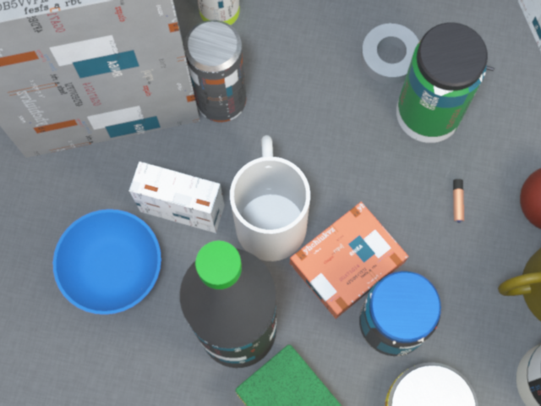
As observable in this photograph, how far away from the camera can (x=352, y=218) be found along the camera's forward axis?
901 millimetres

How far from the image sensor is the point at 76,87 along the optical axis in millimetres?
822

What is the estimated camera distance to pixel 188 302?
70.3 cm

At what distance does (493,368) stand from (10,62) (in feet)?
1.738

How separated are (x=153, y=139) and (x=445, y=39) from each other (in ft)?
1.058

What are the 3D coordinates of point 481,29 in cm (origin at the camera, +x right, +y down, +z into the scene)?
(23.1, -19.0, 98.9)

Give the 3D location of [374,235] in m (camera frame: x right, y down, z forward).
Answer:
(0.103, 0.032, 0.896)

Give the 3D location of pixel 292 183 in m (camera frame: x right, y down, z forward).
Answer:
(0.022, -0.018, 0.873)

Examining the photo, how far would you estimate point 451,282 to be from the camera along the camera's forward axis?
910mm

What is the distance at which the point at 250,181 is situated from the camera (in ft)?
2.857

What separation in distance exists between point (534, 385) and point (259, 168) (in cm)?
32.1

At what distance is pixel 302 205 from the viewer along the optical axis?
896mm

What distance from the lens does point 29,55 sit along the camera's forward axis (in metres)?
0.748

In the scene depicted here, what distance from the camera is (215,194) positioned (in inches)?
33.84

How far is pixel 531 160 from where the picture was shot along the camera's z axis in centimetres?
94.6

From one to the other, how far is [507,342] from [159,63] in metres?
0.431
